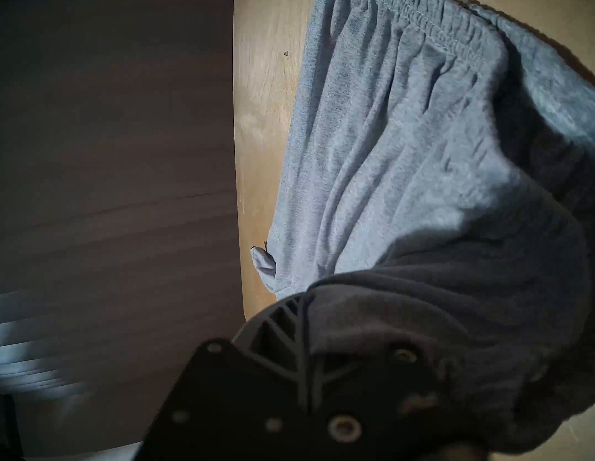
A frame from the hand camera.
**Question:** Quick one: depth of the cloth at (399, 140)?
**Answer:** About 12.9 cm.

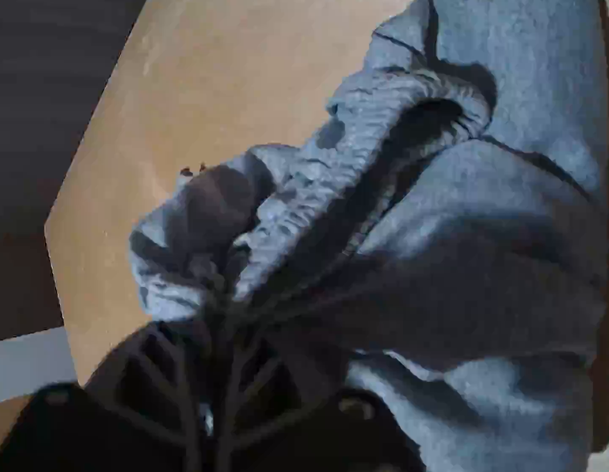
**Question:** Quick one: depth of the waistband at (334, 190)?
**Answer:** About 12.9 cm.

